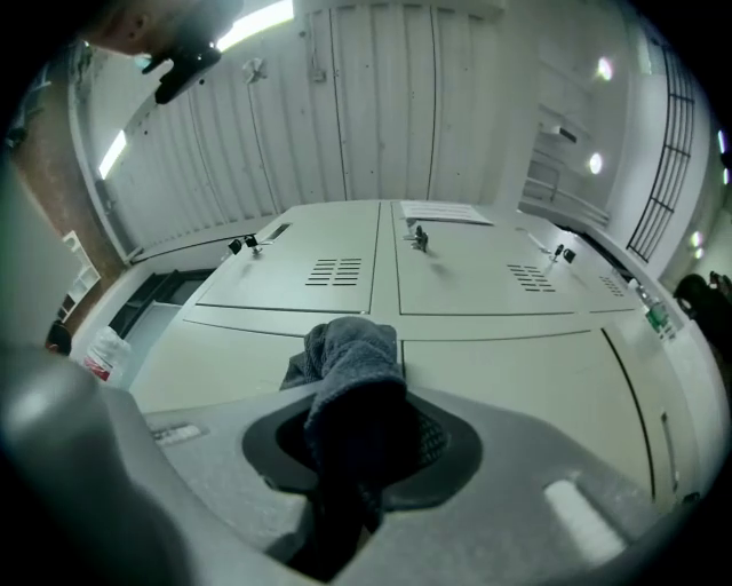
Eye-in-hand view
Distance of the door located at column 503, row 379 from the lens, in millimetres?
roughly 113 mm
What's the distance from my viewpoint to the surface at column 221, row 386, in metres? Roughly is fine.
roughly 0.12 m
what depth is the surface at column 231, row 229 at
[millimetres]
roughly 1576 mm
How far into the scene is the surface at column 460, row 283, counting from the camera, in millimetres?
roughly 202 mm
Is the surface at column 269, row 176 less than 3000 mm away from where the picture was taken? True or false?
true
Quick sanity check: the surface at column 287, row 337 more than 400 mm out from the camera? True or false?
false
